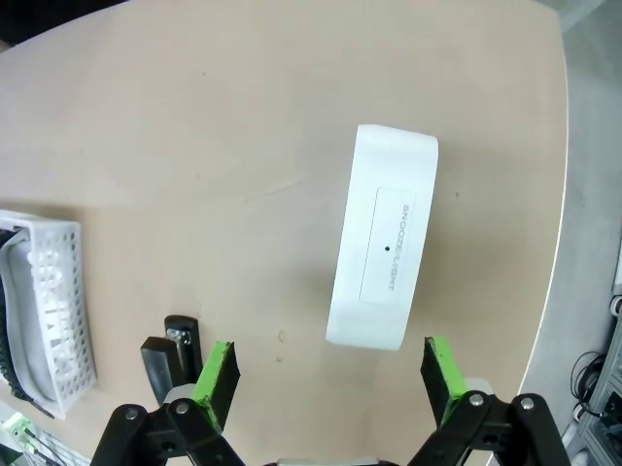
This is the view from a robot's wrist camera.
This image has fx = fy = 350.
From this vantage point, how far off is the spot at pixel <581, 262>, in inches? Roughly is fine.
41 in

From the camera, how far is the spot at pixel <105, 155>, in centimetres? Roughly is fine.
30 cm

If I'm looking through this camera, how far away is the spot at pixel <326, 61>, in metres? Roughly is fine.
0.25 m

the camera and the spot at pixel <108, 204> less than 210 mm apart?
no

